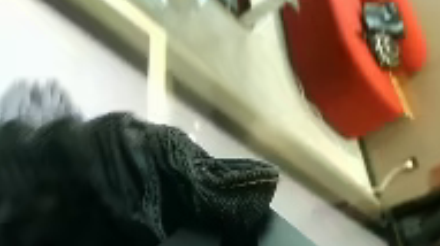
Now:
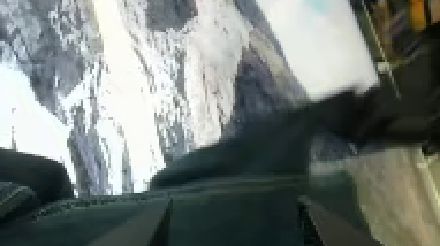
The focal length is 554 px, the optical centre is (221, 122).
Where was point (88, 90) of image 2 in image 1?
out of view
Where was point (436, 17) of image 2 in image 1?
out of view
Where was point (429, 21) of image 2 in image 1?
out of view
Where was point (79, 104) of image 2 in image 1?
out of view
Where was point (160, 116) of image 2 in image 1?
out of view
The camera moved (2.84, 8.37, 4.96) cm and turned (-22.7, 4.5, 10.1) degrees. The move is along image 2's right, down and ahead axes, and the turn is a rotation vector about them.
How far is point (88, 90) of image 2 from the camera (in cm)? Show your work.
Same point in image 1: out of view, so can't triangulate
Depth by eye ≈ 58.5 cm
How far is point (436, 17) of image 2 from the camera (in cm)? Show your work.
Same point in image 1: out of view, so can't triangulate
Depth by eye ≈ 131.5 cm
